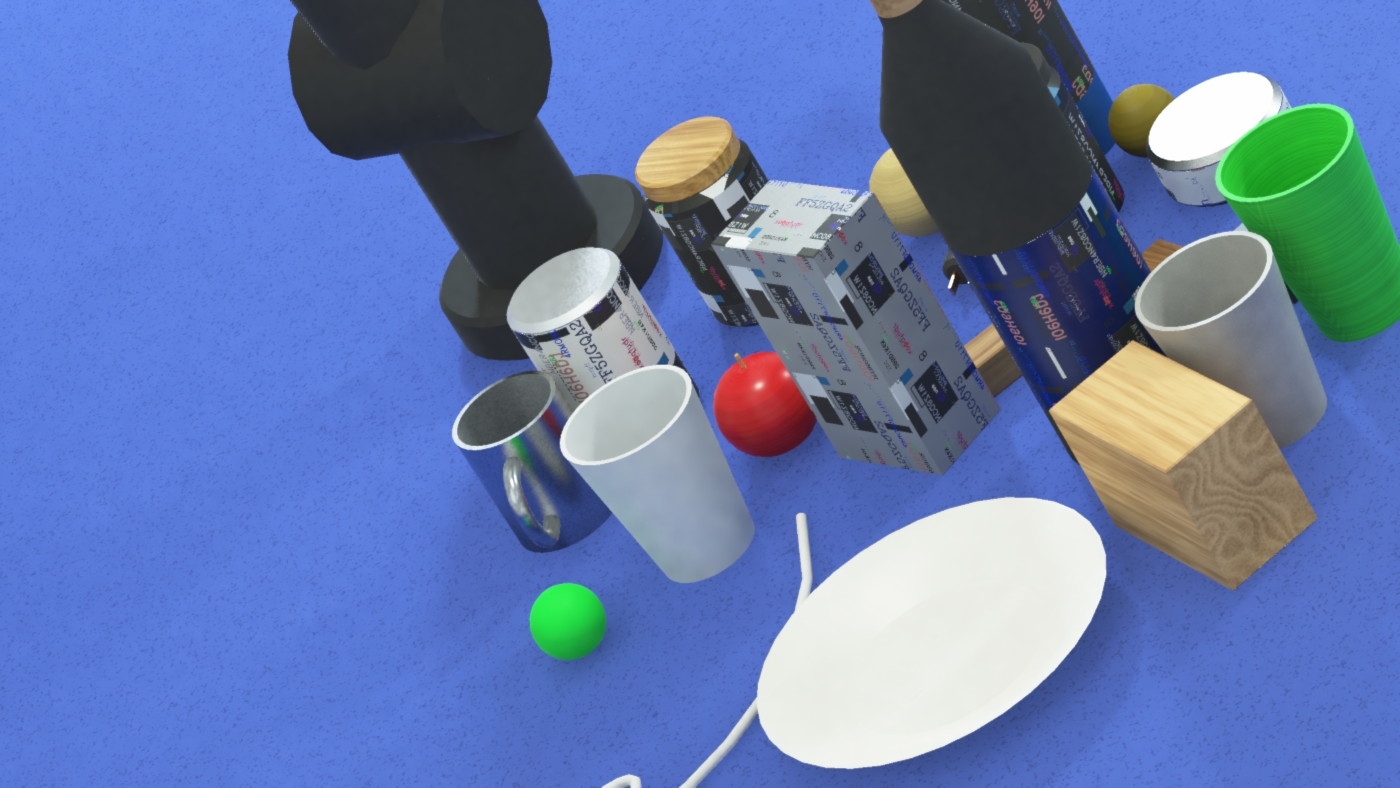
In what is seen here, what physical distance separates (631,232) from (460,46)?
0.582 ft

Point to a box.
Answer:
(856,326)

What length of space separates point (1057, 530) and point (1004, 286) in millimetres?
134

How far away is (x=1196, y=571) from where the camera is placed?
10.061 feet

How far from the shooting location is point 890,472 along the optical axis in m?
3.279

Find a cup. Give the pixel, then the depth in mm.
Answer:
[1318, 217], 3103 mm

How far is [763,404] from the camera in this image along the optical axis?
10.862 ft

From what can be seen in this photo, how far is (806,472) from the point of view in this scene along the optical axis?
332.0 cm

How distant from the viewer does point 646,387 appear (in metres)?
3.290

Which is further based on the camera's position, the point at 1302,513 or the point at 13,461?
the point at 13,461

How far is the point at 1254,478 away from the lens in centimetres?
302.3

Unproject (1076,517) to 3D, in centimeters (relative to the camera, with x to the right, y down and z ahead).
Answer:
(20.0, 6.6, 311.4)

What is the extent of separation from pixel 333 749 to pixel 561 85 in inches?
25.34

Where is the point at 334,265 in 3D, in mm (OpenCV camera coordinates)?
(-236, -83, 3779)

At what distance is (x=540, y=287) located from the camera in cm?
339.6

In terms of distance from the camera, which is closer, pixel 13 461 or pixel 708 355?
pixel 708 355

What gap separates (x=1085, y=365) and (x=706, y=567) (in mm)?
274

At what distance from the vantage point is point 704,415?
3.257 m

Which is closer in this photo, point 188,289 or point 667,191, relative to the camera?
point 667,191
